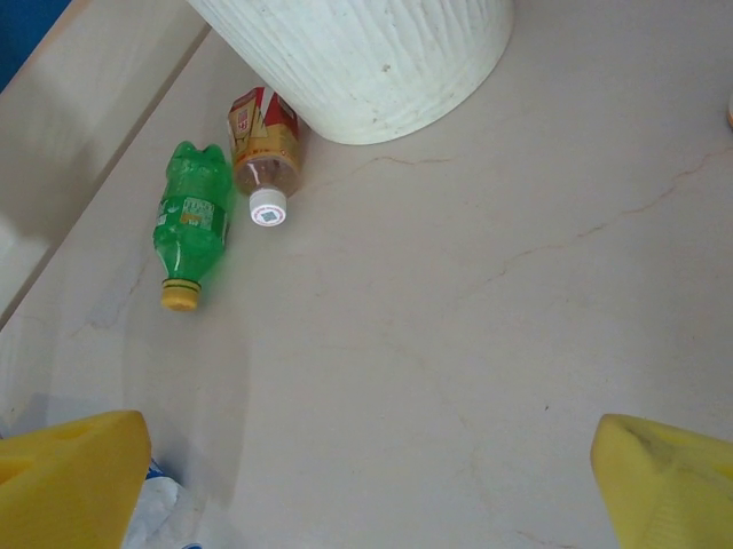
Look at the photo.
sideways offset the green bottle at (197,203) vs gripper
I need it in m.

0.153m to the left

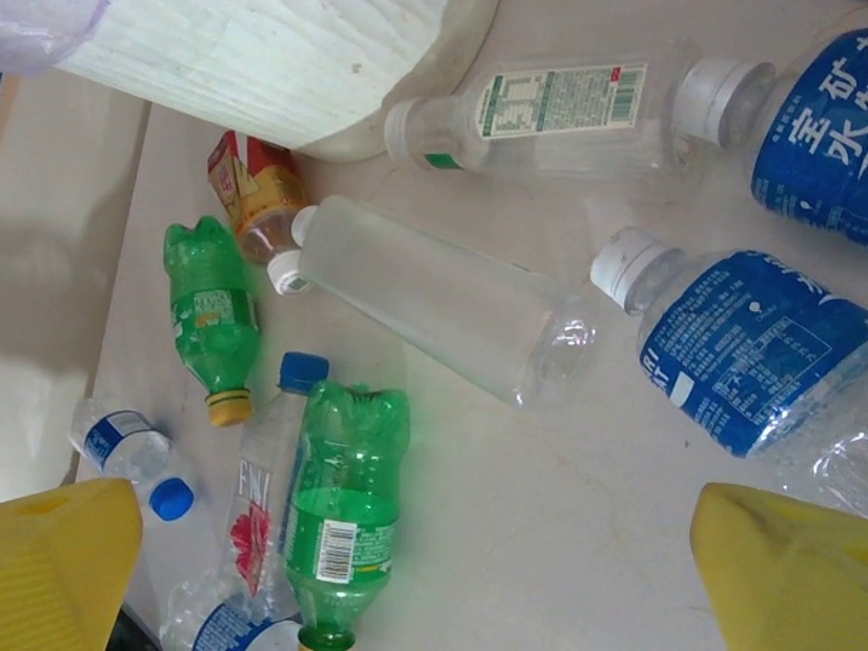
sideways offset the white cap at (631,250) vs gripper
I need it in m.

0.086m to the right

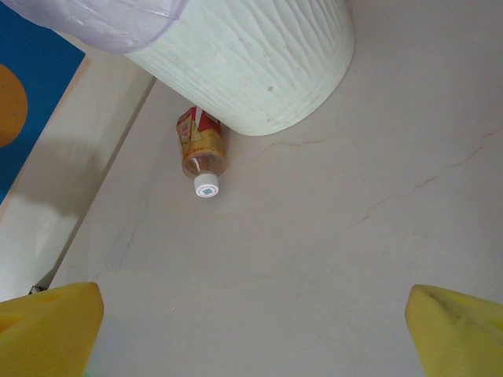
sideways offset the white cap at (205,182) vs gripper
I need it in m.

0.060m to the left

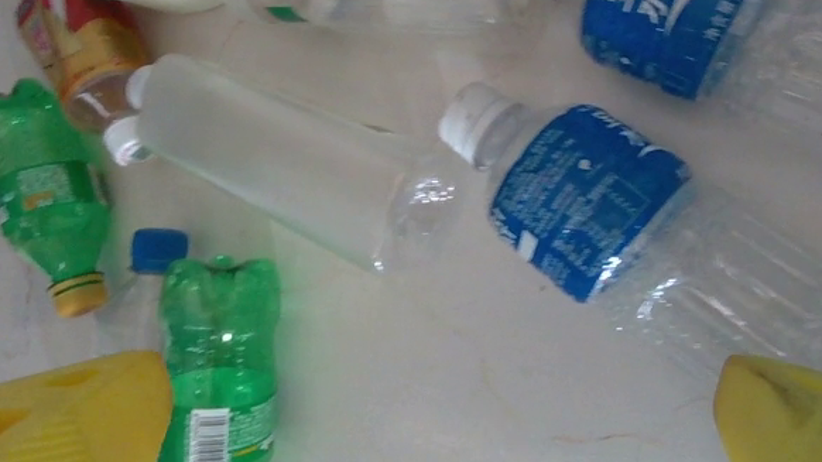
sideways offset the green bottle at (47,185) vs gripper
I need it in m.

0.251m to the left

